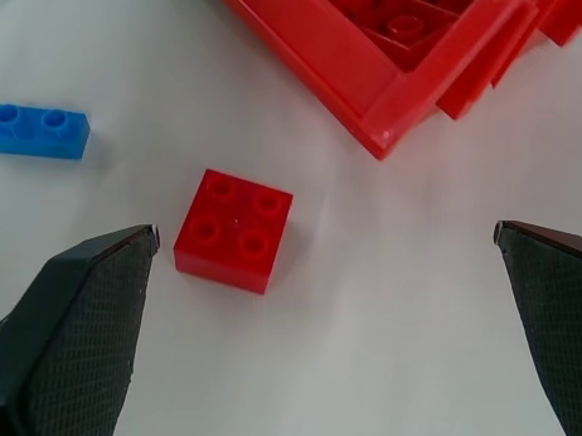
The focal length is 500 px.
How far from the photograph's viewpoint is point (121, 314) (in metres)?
0.085

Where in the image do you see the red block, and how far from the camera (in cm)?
[233,231], 16.9 cm

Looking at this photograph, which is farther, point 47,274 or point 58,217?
point 58,217

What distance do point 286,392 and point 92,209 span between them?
0.098m

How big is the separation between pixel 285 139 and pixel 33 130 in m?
0.097

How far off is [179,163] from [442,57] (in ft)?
0.356

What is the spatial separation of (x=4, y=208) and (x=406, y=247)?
15.3cm

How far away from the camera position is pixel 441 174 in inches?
8.40

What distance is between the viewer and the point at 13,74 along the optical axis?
21.4cm

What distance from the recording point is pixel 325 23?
180 millimetres

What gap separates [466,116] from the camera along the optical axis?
0.230 metres

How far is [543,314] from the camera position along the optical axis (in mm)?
85

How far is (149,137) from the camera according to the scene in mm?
207

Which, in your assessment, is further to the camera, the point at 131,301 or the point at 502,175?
the point at 502,175

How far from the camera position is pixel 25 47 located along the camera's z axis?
221mm

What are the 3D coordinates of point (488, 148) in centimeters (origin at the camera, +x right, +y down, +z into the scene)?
(9.0, -3.2, 22.3)

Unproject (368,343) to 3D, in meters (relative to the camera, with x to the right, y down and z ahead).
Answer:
(0.028, 0.044, 0.178)

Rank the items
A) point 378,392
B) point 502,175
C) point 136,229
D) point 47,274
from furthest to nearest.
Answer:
point 502,175, point 378,392, point 136,229, point 47,274
